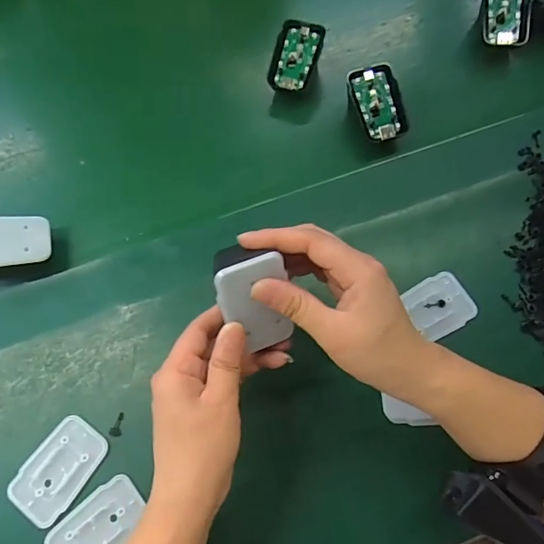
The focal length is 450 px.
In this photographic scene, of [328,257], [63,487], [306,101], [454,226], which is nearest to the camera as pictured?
[328,257]

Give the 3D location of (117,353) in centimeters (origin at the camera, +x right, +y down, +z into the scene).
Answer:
(-12.3, 6.5, 35.8)

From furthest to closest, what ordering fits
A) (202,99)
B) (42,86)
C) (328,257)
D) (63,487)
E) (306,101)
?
(202,99), (42,86), (306,101), (63,487), (328,257)

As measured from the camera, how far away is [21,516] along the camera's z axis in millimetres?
317

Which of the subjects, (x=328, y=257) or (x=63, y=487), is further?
(x=63, y=487)

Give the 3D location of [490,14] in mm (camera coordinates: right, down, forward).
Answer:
(213, -251, 436)

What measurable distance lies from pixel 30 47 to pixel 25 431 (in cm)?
56.1

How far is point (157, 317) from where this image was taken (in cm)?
36.9

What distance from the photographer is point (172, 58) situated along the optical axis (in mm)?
726

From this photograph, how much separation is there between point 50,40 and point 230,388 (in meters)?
0.628

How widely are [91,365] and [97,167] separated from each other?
525mm

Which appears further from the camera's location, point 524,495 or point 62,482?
point 62,482

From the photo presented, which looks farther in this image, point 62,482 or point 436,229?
point 436,229

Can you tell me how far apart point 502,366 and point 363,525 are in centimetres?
16.1

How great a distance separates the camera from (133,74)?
72.0 cm

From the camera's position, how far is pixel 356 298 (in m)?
0.259

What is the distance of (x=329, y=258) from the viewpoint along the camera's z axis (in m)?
0.263

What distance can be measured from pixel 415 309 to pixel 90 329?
0.864 feet

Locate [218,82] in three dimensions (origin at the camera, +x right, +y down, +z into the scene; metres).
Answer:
(-0.090, -0.320, 0.756)

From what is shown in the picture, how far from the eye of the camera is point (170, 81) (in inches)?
29.17

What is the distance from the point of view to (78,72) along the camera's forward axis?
0.691 metres

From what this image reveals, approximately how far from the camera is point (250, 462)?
0.317 meters

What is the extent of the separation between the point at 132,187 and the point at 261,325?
602 mm
